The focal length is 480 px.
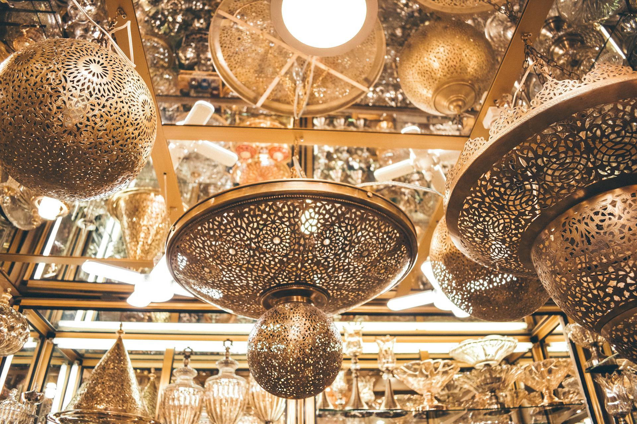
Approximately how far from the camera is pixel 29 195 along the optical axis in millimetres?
2053

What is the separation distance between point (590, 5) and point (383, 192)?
1448 mm

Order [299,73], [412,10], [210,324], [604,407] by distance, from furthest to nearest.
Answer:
[210,324] > [604,407] > [412,10] > [299,73]

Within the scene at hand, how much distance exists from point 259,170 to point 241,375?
150 cm

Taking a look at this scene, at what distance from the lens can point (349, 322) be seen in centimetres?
281

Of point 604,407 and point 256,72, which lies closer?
point 256,72

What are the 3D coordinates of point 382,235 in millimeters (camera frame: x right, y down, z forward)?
(130, 47, 976)

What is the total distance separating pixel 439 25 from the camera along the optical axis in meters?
1.51

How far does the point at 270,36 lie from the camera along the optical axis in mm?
1319

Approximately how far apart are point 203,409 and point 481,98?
207 cm

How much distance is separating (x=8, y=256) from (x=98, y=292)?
21.4 inches

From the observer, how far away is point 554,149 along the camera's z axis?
2.21ft

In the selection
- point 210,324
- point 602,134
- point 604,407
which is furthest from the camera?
point 210,324

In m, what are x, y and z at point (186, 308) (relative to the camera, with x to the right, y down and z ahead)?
(-0.71, 0.52, 2.59)

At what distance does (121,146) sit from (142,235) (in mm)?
1543

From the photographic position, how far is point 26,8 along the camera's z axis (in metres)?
1.87

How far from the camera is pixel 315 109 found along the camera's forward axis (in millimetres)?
1483

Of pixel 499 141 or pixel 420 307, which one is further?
pixel 420 307

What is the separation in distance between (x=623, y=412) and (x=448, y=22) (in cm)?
186

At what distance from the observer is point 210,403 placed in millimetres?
2332

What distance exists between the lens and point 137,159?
2.80 ft

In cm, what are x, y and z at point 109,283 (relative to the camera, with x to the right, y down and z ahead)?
(-114, 39, 262)

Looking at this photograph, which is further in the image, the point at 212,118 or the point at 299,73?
the point at 212,118
